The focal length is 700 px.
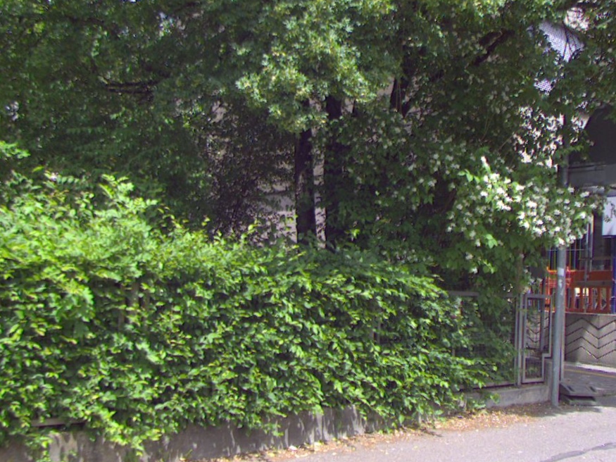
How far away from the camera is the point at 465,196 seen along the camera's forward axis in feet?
22.5

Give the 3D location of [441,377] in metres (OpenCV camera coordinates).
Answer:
(1.25, 1.33, 6.57)

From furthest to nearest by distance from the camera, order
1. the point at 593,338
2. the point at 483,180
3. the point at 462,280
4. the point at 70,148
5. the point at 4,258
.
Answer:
the point at 593,338 → the point at 462,280 → the point at 70,148 → the point at 483,180 → the point at 4,258

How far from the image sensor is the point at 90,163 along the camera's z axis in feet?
22.5

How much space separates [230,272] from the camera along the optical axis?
199 inches

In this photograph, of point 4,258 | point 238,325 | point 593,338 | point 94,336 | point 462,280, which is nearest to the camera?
point 4,258

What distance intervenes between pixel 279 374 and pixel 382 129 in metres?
2.66

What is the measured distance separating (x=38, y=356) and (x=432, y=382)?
363 centimetres

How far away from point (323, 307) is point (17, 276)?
8.20 ft

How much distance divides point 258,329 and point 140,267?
41.0 inches

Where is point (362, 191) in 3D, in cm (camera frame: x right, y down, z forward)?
(57, -40, 752)

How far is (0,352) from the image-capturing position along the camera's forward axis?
4.03m

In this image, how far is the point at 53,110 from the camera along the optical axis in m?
7.51

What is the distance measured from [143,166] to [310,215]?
10.3ft

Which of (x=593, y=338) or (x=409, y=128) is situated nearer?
(x=409, y=128)

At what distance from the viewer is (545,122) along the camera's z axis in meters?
7.37

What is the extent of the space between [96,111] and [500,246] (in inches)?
167

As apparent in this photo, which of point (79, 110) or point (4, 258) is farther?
point (79, 110)

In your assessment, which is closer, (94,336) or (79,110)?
(94,336)

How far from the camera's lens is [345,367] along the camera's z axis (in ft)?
18.9

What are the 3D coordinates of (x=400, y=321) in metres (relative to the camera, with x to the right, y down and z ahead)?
(0.82, 0.78, 6.26)

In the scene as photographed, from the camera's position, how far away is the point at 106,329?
4526 millimetres

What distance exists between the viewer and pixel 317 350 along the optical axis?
5.60 metres
